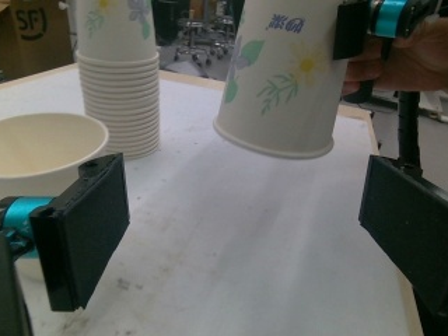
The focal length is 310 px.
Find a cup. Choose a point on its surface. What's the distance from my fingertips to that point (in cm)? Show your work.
Where the fingertips would meet: at (243, 187), depth ≈ 11.4 cm
Cup: at (282, 94), depth ≈ 14.0 cm
Ahead = object depth − fingertip depth = 14.0 − 11.4 = 2.6 cm
Right of the fingertips ≈ 2.0 cm
Down from the fingertips ≈ -4.1 cm
Straight-line distance = √(ahead² + right² + down²) = √(2.6² + 2.0² + (-4.1)²) = 5.3 cm
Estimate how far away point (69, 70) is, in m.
0.526
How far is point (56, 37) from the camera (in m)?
2.322
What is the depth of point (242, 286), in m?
0.188
